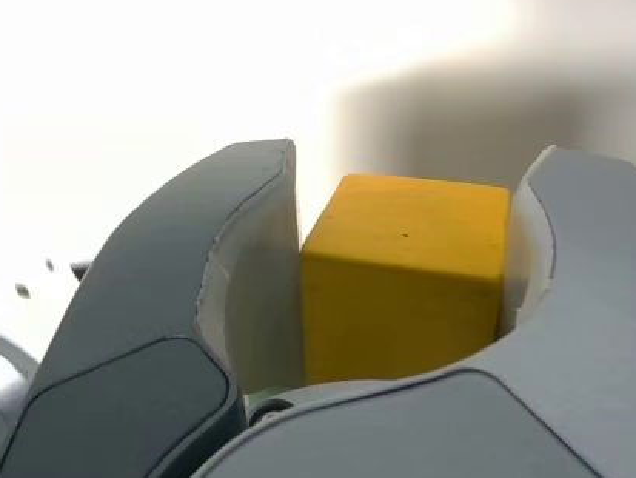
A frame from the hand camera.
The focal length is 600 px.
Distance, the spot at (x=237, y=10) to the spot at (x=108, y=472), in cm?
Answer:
16.7 centimeters
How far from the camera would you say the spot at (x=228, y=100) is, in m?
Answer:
0.216 meters
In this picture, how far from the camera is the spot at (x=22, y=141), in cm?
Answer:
25.2 centimeters
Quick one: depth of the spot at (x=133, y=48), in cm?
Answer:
21.3 centimeters
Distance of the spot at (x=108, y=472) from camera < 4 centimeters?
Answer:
no
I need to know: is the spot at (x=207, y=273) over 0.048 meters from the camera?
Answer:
yes
